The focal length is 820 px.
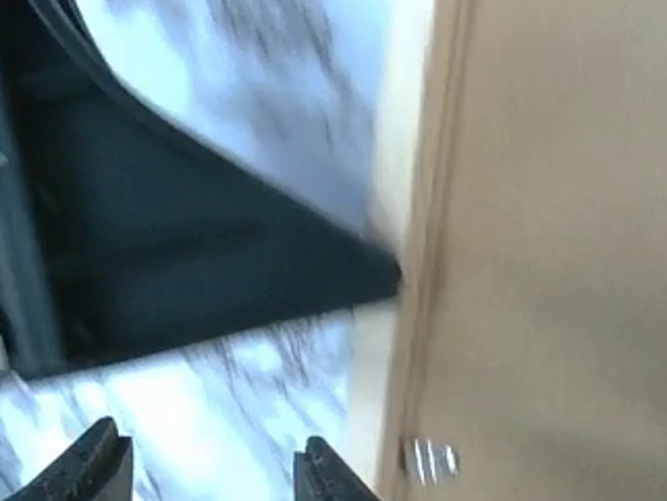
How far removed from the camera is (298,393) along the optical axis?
0.262 metres

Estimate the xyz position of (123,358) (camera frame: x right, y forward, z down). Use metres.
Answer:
(-0.046, 0.172, 0.023)

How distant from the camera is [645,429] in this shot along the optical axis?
0.549 ft

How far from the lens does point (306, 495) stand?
0.119 metres

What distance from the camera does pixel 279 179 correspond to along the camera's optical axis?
10.40 inches

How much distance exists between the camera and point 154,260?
18.0 centimetres

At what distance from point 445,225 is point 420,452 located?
0.057 metres

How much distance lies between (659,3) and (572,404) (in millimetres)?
80

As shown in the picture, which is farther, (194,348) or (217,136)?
(217,136)

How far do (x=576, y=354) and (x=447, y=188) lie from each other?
1.87 inches

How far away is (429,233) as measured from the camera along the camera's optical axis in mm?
196

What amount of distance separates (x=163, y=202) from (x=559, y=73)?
0.088 m

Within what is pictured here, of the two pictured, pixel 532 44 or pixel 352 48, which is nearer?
pixel 532 44

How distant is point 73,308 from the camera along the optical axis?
6.87 inches

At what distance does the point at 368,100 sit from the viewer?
23.2 centimetres

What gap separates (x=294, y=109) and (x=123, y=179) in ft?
0.290

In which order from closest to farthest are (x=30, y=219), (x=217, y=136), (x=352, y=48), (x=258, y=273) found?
(x=30, y=219) < (x=258, y=273) < (x=352, y=48) < (x=217, y=136)

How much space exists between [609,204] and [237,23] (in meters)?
0.151

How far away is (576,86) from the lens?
0.578ft

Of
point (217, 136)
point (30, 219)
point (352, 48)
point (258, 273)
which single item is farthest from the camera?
point (217, 136)

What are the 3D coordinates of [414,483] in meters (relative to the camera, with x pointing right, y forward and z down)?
(0.021, 0.207, 0.060)

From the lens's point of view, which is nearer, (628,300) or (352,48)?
(628,300)

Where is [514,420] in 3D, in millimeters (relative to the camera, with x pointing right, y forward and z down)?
(41, 187, 39)
